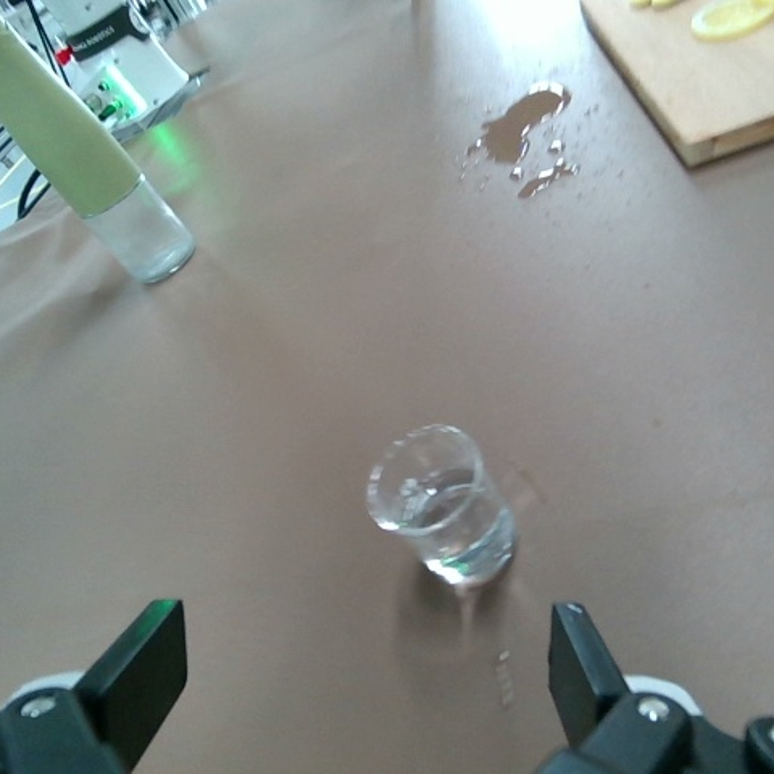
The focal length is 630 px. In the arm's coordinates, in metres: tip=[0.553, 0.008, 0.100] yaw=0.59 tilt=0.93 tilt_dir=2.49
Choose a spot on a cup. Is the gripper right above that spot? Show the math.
Cup: pixel (434, 495)
Where the gripper would land: (495, 718)
Gap right in the picture ≈ -0.012 m
Gap up in the picture ≈ 0.088 m
Picture right, in the arm's axes = (cos(yaw), sin(yaw)) = (cos(0.59), sin(0.59)) = (0.831, 0.556)
Picture up, in the arm's axes = (-sin(yaw), cos(yaw)) = (-0.556, 0.831)
Move = gap right × picture right + gap up × picture up = -0.012 × (0.831, 0.556) + 0.088 × (-0.556, 0.831) = (-0.059, 0.066) m
Goal = tip + move = (0.553, 0.008) + (-0.059, 0.066) = (0.494, 0.074) m
Distance to move = √((-0.059)² + 0.066²) = 0.089 m
Lined up (within 0.02 m)? 0.089 ≥ 0.02, so no
